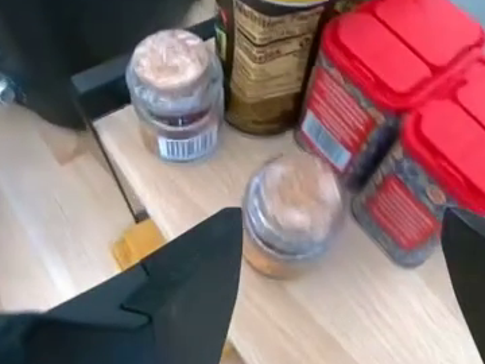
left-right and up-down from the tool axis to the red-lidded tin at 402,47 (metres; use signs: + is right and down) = (+0.027, -0.036)
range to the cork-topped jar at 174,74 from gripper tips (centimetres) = 10.3
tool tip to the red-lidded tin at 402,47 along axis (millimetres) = 78
